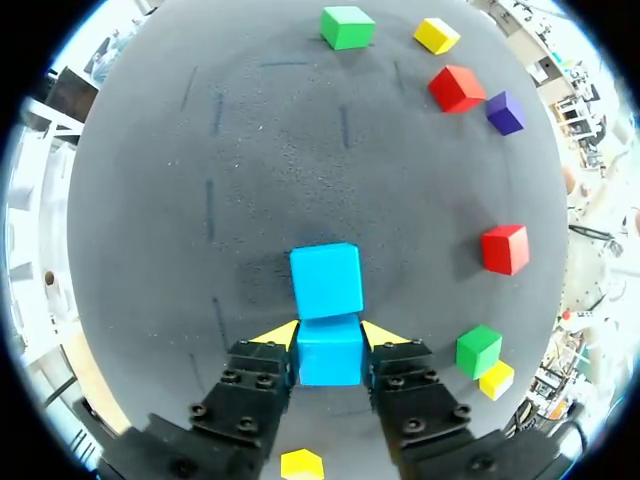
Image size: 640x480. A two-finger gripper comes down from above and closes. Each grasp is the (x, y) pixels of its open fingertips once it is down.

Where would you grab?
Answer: [[274, 277], [370, 271]]

